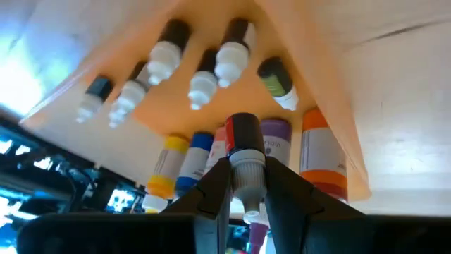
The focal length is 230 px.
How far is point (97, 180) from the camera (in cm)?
51.9
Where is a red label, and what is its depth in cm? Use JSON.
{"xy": [229, 123], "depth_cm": 11.0}
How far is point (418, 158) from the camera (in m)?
0.226
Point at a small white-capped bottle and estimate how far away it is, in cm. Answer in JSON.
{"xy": [166, 52], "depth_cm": 14.1}
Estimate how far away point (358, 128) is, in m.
0.209
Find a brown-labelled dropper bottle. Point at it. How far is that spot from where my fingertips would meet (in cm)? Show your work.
Where the fingertips would meet: at (248, 169), depth ≈ 11.0 cm
Brown-labelled dropper bottle: at (244, 147), depth ≈ 9.5 cm
Forward = object depth - fingertip depth = 9.5 - 11.0 = -1.5 cm
Right of the fingertips ≈ -0.3 cm
Down from the fingertips ≈ -1.1 cm
Straight-line distance = sqrt(forward^2 + right^2 + down^2) = sqrt((-1.5)^2 + (-0.3)^2 + (-1.1)^2) = 1.9 cm
